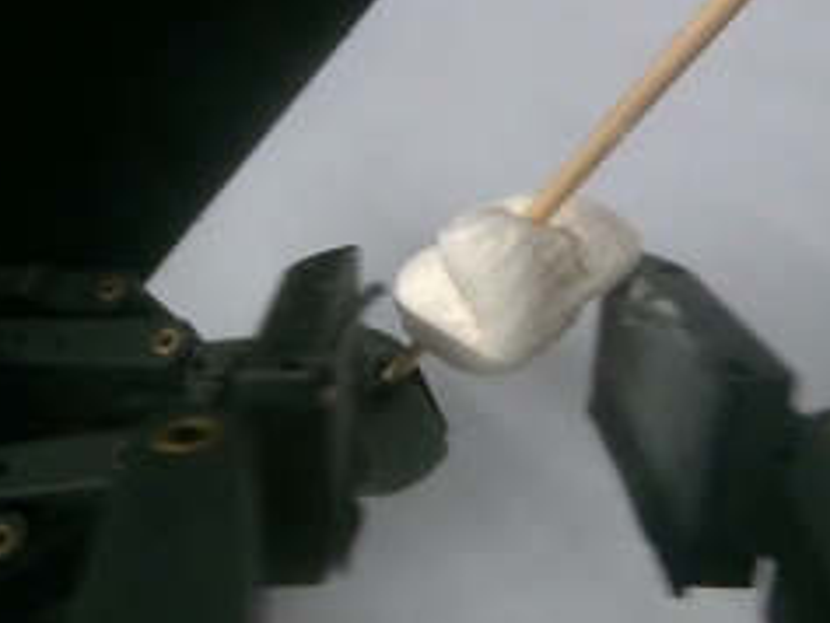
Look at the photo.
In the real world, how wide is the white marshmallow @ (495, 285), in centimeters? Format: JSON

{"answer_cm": 1.7}

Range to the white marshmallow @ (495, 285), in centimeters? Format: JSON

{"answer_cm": 8.6}

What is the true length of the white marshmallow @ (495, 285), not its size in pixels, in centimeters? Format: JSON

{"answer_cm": 2.6}

